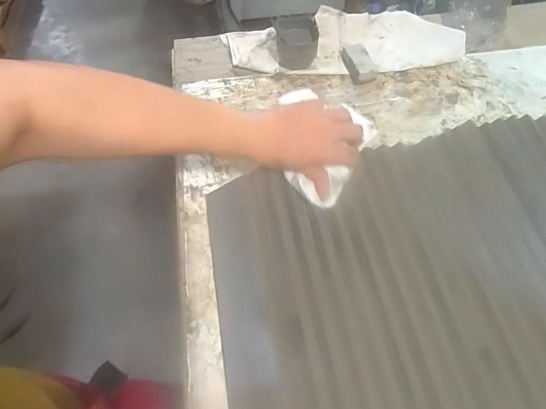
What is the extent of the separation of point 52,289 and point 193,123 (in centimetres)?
155.9

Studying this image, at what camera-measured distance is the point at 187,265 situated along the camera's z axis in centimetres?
48.0

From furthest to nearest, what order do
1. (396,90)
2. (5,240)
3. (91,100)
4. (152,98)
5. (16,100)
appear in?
(5,240) → (396,90) → (152,98) → (91,100) → (16,100)

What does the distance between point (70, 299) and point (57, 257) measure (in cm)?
17.6

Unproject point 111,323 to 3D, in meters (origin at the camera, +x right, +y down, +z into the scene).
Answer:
(-0.615, 0.450, 1.623)

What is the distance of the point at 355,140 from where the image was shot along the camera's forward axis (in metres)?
0.44

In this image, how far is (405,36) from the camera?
25.82 inches

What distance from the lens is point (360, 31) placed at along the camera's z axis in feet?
2.23

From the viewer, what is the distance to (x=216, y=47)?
675 millimetres

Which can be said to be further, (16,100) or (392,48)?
(392,48)

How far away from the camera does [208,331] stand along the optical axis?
0.45 meters

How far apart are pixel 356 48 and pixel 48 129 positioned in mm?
480

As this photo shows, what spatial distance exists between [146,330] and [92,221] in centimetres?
48.7

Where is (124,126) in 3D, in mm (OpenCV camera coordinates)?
(-121, -64, 331)

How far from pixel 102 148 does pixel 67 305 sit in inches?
59.69

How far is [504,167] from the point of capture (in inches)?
19.24

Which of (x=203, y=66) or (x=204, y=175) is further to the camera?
(x=203, y=66)

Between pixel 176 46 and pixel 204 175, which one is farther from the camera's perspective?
pixel 176 46

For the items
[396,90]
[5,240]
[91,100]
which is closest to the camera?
[91,100]

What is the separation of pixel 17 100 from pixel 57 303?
1.58m

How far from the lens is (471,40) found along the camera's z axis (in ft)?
2.22

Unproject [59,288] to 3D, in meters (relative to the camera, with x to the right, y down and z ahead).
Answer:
(-0.829, 0.320, 1.655)

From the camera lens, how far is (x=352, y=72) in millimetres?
619
